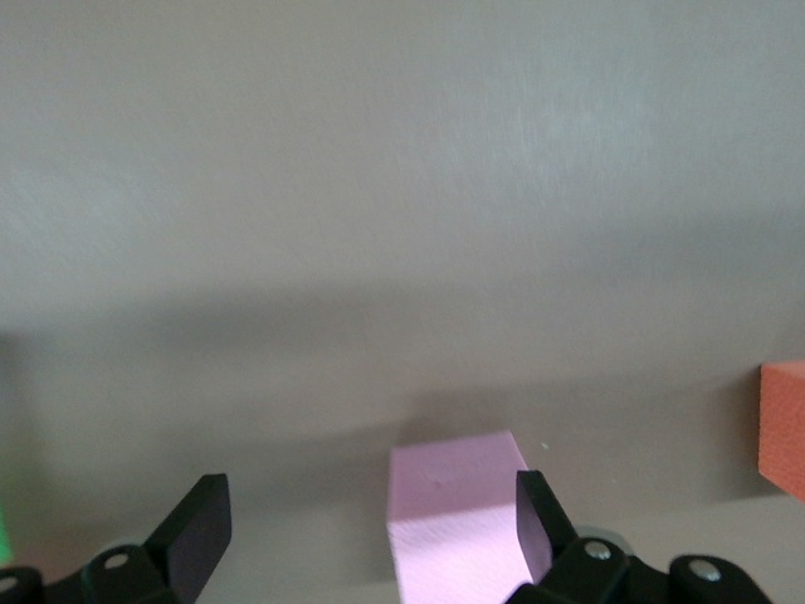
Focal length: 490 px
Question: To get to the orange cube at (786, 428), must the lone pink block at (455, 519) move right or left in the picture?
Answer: right

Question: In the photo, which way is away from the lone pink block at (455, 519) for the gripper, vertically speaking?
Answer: up

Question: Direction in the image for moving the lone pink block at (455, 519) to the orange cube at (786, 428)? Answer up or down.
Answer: up

